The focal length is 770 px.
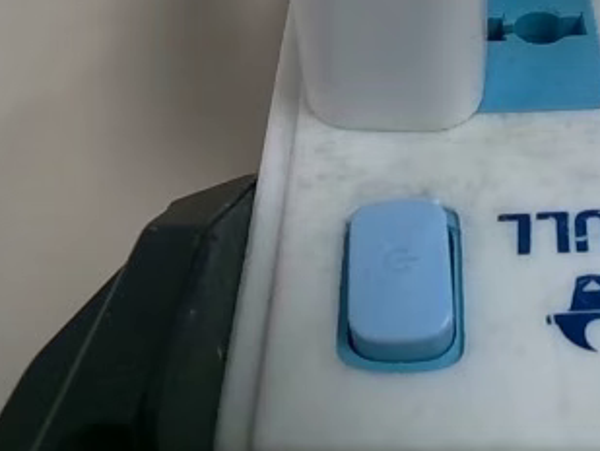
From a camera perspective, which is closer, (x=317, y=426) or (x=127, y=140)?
(x=317, y=426)

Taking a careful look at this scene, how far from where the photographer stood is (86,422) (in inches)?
2.57

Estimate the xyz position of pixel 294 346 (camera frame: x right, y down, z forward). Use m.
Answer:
(0.000, 0.012, 0.081)

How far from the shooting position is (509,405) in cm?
7.4

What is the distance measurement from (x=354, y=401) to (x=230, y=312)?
0.017 metres

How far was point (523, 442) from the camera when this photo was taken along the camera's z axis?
0.237 ft

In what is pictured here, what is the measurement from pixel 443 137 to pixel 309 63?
19 millimetres

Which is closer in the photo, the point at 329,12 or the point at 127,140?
the point at 329,12

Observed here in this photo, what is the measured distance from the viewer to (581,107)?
0.092m

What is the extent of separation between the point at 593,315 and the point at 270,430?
0.034m

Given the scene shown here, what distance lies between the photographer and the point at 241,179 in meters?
0.099

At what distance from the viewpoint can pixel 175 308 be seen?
0.074m

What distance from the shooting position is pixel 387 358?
7.9cm

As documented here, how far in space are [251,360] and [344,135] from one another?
3.1 centimetres

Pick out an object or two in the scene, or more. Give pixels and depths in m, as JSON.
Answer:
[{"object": "power strip", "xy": [517, 319], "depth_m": 0.079}]

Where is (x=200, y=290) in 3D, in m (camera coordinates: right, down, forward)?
(-0.009, 0.006, 0.077)

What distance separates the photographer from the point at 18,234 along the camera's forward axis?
0.132 metres
